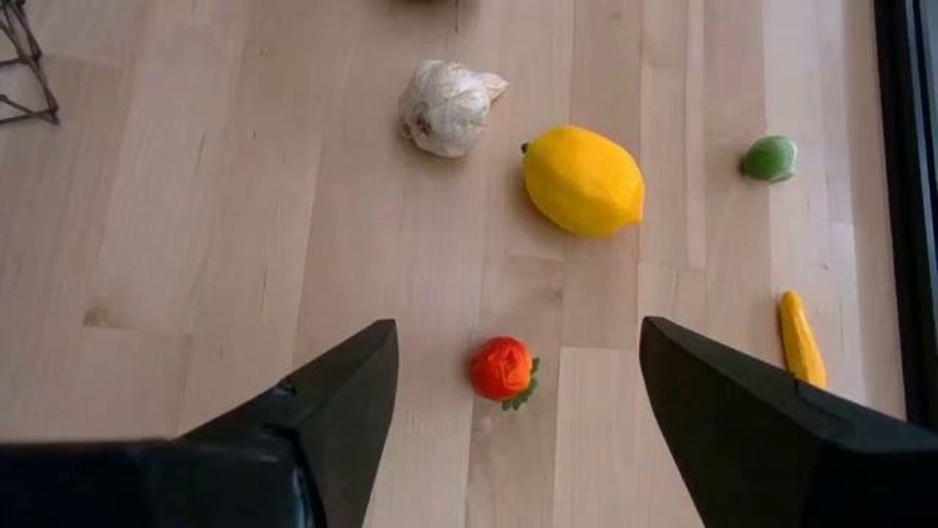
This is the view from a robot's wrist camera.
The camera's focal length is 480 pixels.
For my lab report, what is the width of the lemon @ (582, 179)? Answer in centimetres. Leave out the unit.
6.1

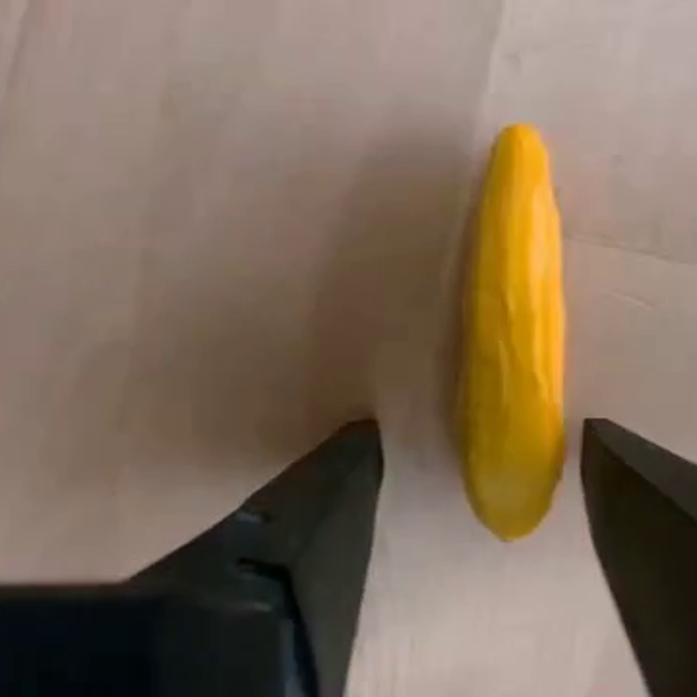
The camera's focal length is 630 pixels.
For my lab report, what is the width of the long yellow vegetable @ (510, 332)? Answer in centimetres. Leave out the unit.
1.5

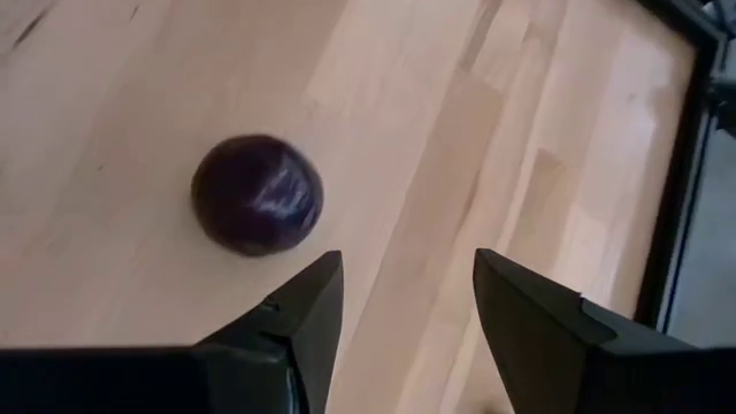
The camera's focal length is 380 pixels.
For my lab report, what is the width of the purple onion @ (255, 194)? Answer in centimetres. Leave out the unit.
6.8

